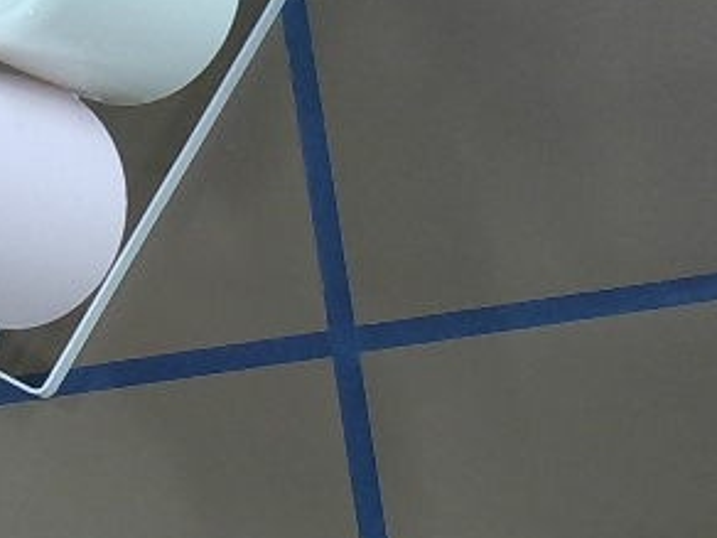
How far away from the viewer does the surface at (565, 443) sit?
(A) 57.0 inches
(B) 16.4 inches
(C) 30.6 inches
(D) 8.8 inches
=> (B)
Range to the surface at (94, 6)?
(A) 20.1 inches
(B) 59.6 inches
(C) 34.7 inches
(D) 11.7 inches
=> (D)
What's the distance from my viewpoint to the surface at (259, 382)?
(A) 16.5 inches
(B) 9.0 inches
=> (A)
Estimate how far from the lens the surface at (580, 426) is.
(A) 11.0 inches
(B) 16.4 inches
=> (B)
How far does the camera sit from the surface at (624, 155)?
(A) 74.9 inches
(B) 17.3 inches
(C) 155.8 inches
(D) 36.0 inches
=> (B)
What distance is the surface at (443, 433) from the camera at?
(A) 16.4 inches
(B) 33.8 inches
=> (A)
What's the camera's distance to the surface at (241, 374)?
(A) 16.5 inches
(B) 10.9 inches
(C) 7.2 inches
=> (A)
